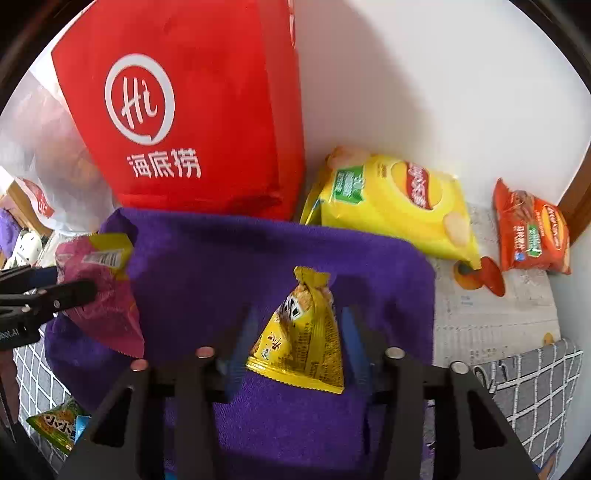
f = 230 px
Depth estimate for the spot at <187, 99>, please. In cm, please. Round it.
11 cm

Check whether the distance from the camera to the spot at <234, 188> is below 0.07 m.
no

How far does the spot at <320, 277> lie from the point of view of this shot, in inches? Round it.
5 in

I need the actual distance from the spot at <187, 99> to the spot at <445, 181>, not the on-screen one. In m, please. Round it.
0.25 m

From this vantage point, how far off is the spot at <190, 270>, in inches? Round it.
8 in

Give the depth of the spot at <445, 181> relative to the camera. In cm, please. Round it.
21 cm

